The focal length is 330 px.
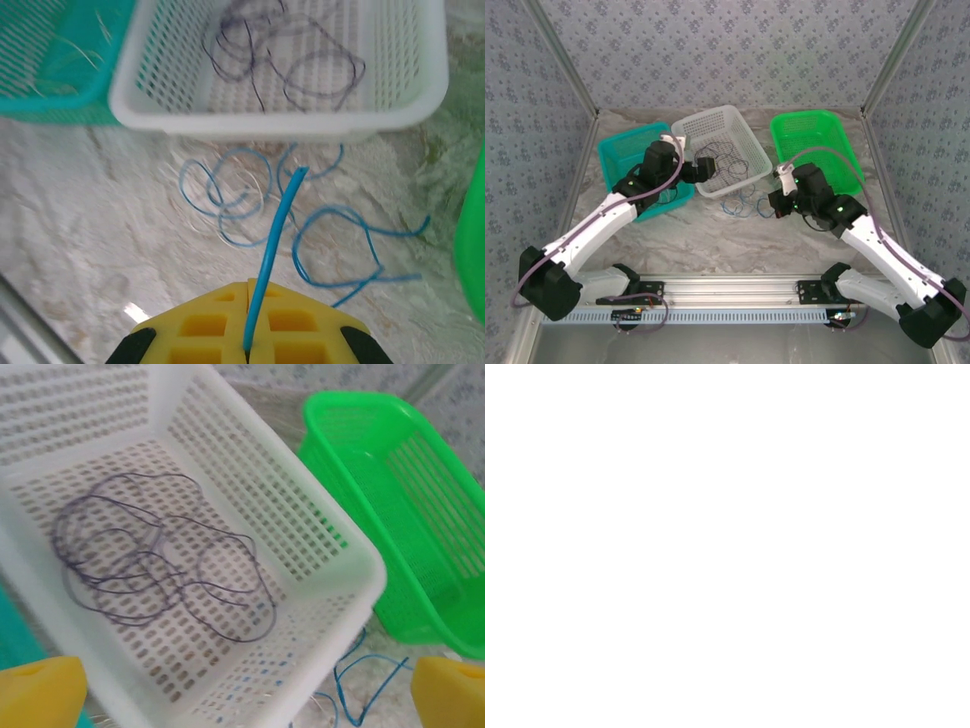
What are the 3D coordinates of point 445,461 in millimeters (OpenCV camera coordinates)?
(317, -131, 507)

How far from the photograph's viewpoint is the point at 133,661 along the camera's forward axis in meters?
0.280

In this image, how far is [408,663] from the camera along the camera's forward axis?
1.337 feet

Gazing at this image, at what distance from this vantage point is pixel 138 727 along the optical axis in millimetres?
177

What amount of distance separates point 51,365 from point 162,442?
147mm

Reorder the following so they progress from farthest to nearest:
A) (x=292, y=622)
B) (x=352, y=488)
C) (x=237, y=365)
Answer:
(x=237, y=365) > (x=352, y=488) > (x=292, y=622)

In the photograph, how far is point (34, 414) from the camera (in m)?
0.296

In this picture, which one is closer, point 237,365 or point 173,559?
point 173,559

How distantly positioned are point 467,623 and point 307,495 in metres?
0.282

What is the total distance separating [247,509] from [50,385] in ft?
0.731

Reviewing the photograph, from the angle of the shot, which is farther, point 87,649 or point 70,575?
point 70,575

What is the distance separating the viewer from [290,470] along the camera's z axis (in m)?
0.337

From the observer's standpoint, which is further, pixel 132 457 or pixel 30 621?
pixel 132 457

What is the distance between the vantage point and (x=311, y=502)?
1.101 feet

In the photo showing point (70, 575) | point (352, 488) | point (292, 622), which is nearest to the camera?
point (70, 575)

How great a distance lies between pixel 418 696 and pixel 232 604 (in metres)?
0.261

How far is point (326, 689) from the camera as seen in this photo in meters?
0.347

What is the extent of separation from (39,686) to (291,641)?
0.236 m

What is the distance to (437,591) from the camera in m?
0.486

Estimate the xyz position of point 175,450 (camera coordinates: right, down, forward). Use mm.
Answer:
(-84, -118, 410)

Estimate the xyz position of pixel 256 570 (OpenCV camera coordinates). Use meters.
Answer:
(0.016, 0.029, 0.374)

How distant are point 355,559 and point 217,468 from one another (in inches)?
7.34

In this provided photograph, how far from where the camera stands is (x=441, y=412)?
0.708m
